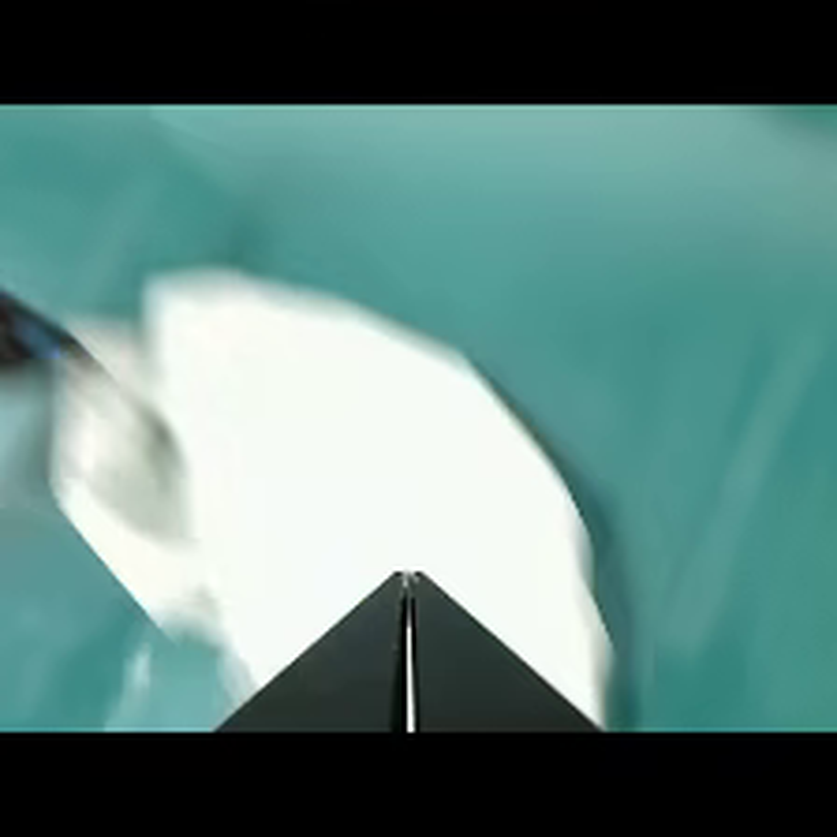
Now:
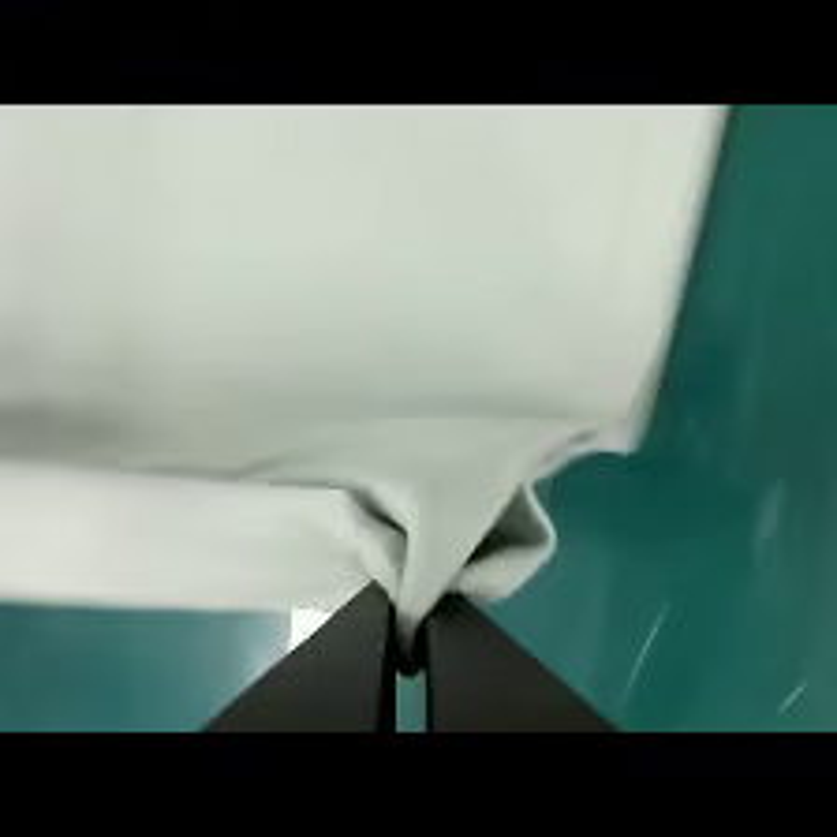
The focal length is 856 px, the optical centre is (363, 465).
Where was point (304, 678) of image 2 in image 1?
on the gripper
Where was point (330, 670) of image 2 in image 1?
on the gripper
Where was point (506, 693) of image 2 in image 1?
on the gripper
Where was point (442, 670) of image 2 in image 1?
on the gripper
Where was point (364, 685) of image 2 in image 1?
on the gripper
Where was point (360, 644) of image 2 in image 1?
on the gripper
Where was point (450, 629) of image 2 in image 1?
on the gripper
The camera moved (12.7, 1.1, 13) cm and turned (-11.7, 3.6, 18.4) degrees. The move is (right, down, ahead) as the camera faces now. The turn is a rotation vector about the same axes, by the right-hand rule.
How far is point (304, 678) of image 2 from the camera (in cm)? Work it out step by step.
Match in image 1: it moves with the camera, so can't triangulate
Depth ≈ 11.8 cm
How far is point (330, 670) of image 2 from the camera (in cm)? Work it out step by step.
Match in image 1: it moves with the camera, so can't triangulate
Depth ≈ 12.1 cm
